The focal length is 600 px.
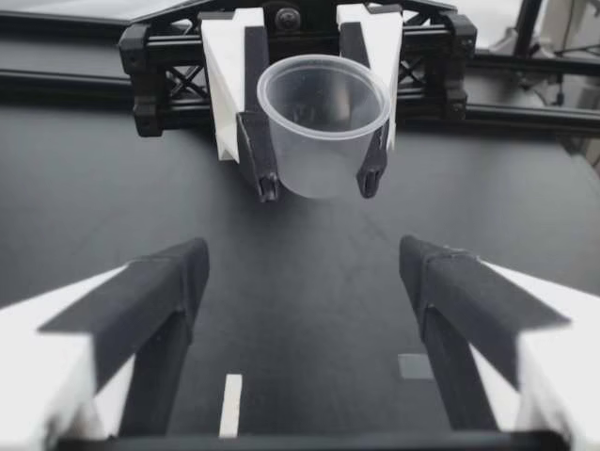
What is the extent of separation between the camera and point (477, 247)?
390mm

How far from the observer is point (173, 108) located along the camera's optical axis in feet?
0.84

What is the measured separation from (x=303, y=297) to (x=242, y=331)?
43 millimetres

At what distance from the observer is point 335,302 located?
34.0 centimetres

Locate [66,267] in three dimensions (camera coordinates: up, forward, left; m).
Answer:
(-0.024, 0.350, 0.135)

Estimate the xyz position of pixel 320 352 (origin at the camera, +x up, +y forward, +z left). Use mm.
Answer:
(-65, 309, -10)

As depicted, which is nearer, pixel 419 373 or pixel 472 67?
pixel 419 373

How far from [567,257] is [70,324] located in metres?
0.37

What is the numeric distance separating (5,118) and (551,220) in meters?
0.43

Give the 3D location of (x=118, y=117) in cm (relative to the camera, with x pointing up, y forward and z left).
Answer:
(9.0, 50.2, 15.1)

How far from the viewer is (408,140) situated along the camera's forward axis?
19.80 inches

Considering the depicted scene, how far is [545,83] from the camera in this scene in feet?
2.10

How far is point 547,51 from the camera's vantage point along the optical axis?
0.65 metres

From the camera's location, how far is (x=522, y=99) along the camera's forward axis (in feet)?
1.92

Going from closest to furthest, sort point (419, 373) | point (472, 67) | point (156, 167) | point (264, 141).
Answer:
point (264, 141) → point (419, 373) → point (156, 167) → point (472, 67)

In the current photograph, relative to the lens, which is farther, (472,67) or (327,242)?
(472,67)

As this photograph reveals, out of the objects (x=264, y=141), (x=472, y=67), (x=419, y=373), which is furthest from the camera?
(x=472, y=67)

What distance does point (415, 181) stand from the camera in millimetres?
451

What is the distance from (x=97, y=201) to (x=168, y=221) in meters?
0.05

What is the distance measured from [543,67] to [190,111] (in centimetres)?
50.3

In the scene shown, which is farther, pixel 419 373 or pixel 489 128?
pixel 489 128

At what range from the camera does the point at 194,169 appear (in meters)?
0.45

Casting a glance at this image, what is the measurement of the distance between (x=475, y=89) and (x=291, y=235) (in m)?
0.31
